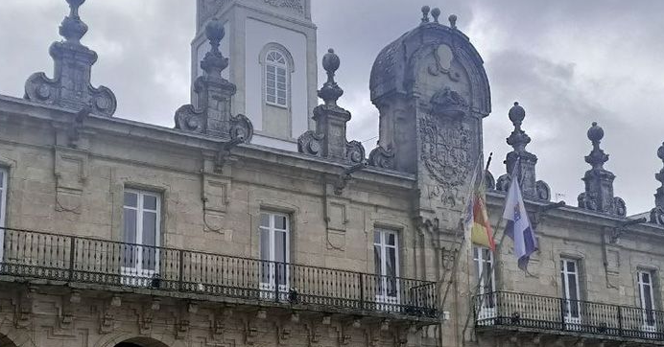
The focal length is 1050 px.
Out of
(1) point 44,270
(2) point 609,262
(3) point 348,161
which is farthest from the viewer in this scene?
(2) point 609,262

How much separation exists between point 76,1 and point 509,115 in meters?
11.7

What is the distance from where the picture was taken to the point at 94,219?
19.2 metres

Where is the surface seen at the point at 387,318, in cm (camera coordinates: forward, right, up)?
(2179, 112, -297)

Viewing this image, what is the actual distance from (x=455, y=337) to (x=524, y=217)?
312 cm

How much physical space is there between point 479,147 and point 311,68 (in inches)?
286

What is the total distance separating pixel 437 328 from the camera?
2320cm

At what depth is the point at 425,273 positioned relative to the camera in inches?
922

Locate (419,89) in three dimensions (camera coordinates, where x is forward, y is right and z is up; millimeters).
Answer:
(24713, 2041, 1963)

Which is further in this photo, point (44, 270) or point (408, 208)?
point (408, 208)

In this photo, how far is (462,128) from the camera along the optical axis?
25.1 metres

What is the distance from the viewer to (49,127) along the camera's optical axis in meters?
19.0

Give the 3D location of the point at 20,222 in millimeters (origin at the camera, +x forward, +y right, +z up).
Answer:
(18339, -5514, -882)

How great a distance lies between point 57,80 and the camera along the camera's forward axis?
769 inches

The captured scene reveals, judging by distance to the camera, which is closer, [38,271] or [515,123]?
[38,271]

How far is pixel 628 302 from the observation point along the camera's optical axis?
90.5 feet

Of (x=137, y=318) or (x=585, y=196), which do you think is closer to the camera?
(x=137, y=318)

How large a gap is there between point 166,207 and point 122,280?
1838 mm

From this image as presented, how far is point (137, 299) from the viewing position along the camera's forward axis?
18834 millimetres

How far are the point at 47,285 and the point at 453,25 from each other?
12815mm

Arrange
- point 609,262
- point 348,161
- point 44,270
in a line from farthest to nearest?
point 609,262 > point 348,161 > point 44,270

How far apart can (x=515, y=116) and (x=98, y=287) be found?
1273 cm

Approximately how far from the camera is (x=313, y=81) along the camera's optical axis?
1201 inches
